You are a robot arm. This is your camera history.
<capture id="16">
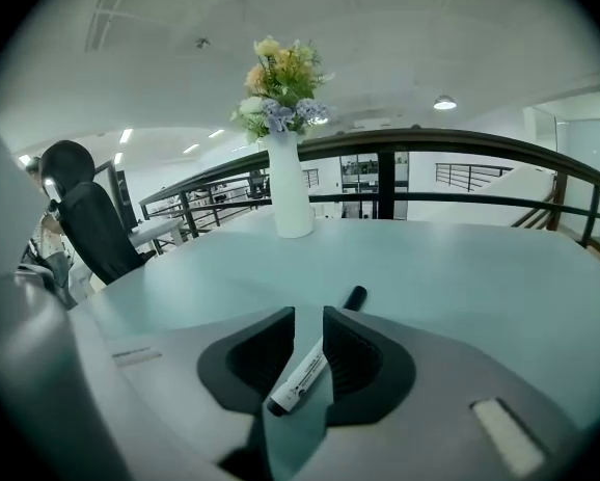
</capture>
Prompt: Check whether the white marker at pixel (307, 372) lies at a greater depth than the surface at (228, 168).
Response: No.

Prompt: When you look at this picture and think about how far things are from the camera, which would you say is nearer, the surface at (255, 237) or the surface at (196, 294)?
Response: surface at (196, 294)

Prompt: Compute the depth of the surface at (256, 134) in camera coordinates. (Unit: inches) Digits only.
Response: 11.9

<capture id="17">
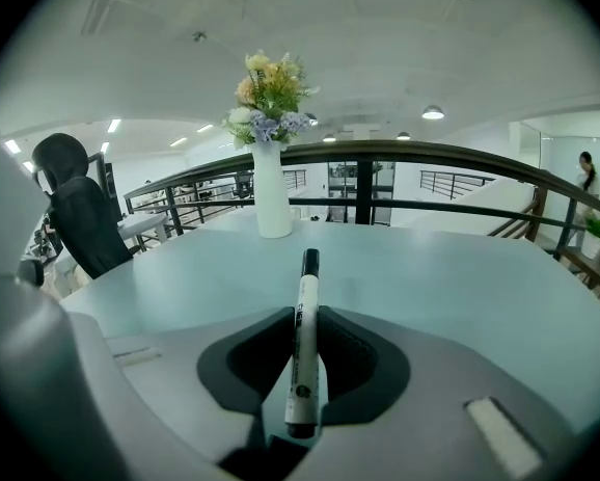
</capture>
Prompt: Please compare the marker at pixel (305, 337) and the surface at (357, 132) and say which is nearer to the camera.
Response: marker at pixel (305, 337)

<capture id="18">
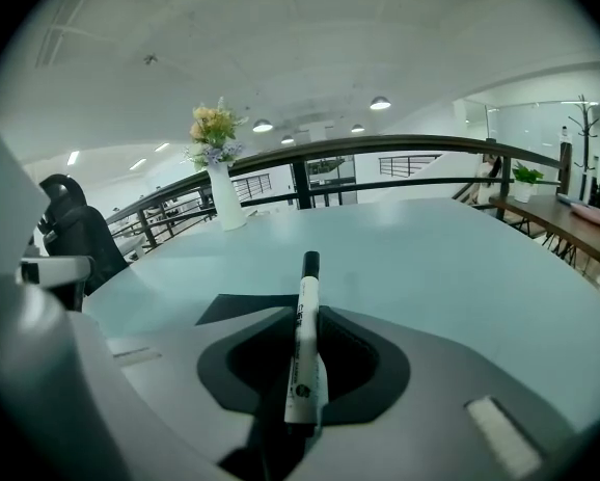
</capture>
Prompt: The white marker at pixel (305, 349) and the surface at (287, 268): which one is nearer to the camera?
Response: white marker at pixel (305, 349)

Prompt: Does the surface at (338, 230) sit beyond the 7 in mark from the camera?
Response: Yes.

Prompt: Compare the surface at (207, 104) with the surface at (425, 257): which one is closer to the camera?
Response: surface at (425, 257)

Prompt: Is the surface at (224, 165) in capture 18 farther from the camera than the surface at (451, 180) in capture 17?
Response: No.

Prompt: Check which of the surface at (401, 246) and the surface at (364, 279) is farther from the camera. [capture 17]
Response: surface at (401, 246)

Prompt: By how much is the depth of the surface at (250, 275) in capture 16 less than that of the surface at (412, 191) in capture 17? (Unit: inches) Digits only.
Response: 185.5

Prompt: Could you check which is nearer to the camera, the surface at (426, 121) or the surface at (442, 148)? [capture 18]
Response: surface at (442, 148)

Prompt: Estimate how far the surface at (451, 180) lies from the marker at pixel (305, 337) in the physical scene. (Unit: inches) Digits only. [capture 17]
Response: 225.4

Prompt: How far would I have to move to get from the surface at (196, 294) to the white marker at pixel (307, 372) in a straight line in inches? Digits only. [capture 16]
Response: 8.3

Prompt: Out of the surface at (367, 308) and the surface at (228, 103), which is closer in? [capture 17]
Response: surface at (367, 308)

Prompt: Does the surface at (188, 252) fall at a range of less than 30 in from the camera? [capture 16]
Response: Yes.

